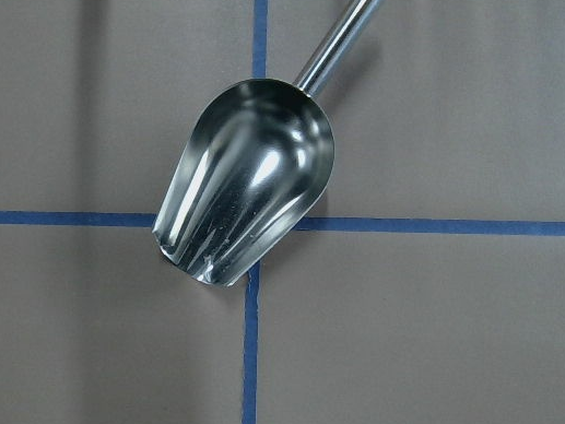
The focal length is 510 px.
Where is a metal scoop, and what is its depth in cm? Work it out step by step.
Pixel: (249, 197)
Edge pixels: (215, 98), (334, 149)
Size in the image = sqrt((334 - 215)^2 + (149 - 98)^2) = 129 px
Real size ≈ 8.5 cm
Depth = focal length * real size / size in the image = 510 * 8.5 / 129 = 33.6 cm
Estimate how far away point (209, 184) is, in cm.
34.9
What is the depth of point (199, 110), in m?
0.377
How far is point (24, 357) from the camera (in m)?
0.378
